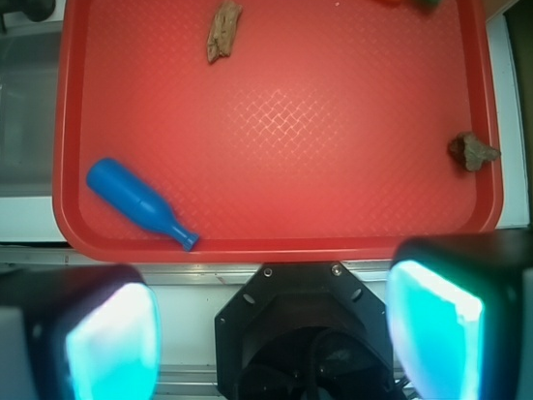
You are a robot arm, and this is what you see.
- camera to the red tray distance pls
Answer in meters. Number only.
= 0.283
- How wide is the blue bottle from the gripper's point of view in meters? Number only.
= 0.034
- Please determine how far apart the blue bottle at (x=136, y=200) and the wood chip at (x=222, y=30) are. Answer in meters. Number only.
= 0.173
